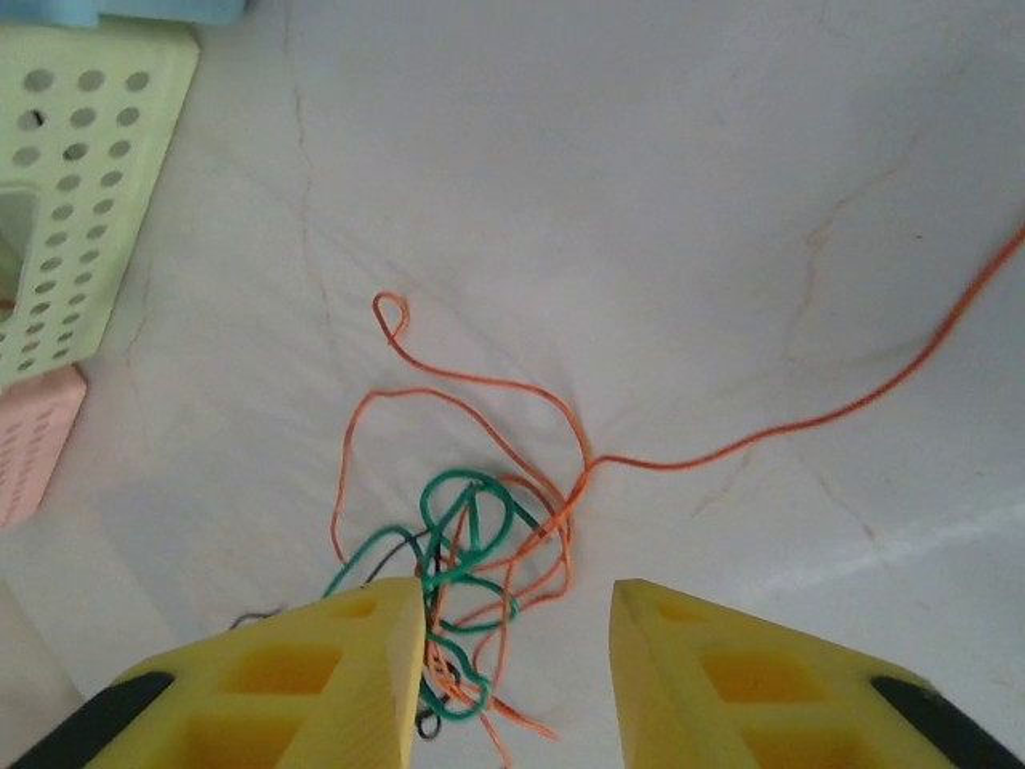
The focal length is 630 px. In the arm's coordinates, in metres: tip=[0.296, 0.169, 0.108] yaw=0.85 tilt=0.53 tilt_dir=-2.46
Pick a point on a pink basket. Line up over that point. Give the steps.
Pink basket: at (37, 407)
Going straight down, the gripper lands at: (695, 397)
Gap right in the image ≈ -0.326 m
Gap up in the image ≈ -0.067 m
Image right, in the arm's axes = (cos(yaw), sin(yaw)) = (cos(0.85), sin(0.85)) = (0.660, 0.751)
Image up, in the arm's axes = (-sin(yaw), cos(yaw)) = (-0.751, 0.660)
Move = gap right · image right + gap up · image up = -0.326 · (0.660, 0.751) + (-0.067) · (-0.751, 0.660) = (-0.165, -0.289) m
Goal = tip + move = (0.296, 0.169) + (-0.165, -0.289) = (0.131, -0.120) m
Length of the move = √((-0.165)² + (-0.289)²) = 0.333 m
Already lined up (within 0.02 m)? 0.333 ≥ 0.02, so no
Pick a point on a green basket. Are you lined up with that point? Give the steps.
Green basket: at (90, 96)
Going straight down, the gripper lands at: (695, 397)
Gap right in the image ≈ -0.190 m
Gap up in the image ≈ 0.077 m
Image right, in the arm's axes = (cos(yaw), sin(yaw)) = (cos(0.85), sin(0.85)) = (0.660, 0.751)
Image up, in the arm's axes = (-sin(yaw), cos(yaw)) = (-0.751, 0.660)
Move = gap right · image right + gap up · image up = -0.190 · (0.660, 0.751) + 0.077 · (-0.751, 0.660) = (-0.183, -0.092) m
Goal = tip + move = (0.296, 0.169) + (-0.183, -0.092) = (0.113, 0.077) m
Length of the move = √((-0.183)² + (-0.092)²) = 0.205 m
Lined up (within 0.02 m)? 0.205 ≥ 0.02, so no
